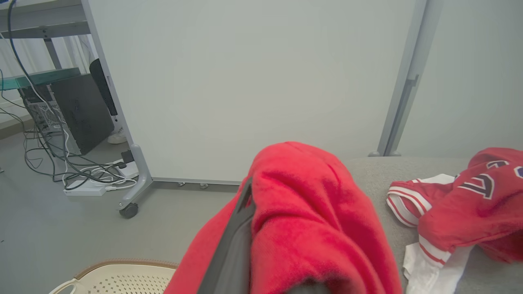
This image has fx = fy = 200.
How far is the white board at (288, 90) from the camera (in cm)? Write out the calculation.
Actual span ≈ 92.7 cm
Edges: (116, 90), (392, 90)
Span in pixels = 392 - 116 = 276 px
Depth = focal length · actual span / span in pixels = 200 · 92.7 / 276 = 67.2 cm
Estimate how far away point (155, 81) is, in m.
0.679
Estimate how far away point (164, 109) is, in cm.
72.5
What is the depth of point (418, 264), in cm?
20.5
